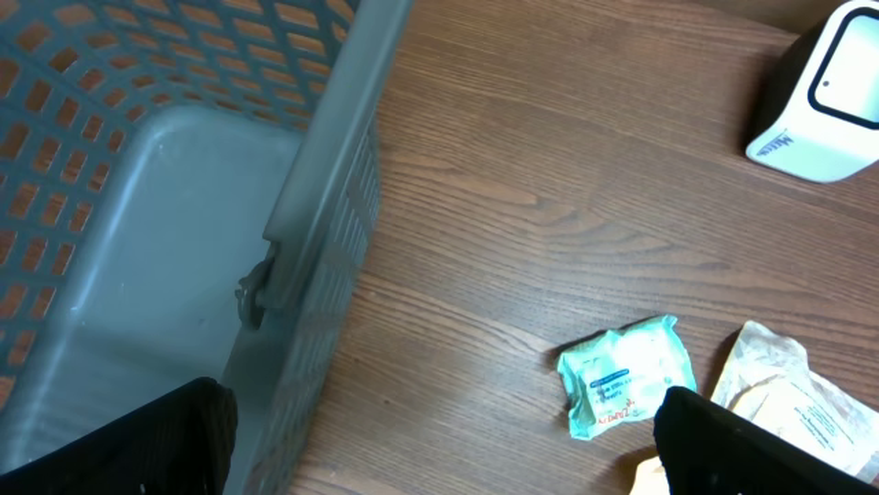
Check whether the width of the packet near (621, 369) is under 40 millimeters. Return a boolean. False
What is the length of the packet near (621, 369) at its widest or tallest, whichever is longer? About 105 millimeters
